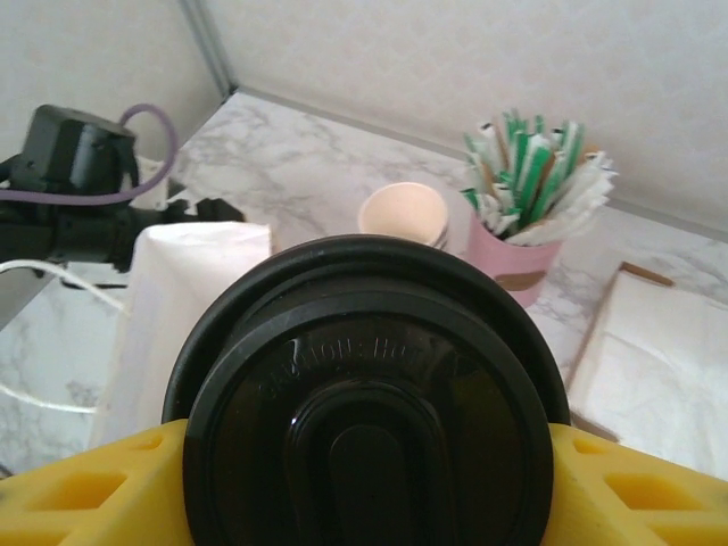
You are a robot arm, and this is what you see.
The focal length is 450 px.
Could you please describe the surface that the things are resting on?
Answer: They are resting on a white surface with a grey marble pattern.
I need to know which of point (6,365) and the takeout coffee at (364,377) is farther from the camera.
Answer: Point (6,365).
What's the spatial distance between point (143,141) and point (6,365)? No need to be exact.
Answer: 17 inches.
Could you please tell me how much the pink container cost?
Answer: Sorry, I can't tell from the photo.
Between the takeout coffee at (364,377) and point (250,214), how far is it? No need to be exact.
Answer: 27 inches.
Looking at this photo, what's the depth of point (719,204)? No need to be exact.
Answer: 24 inches.
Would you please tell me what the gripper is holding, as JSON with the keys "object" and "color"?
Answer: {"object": "round cup lid", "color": "black"}
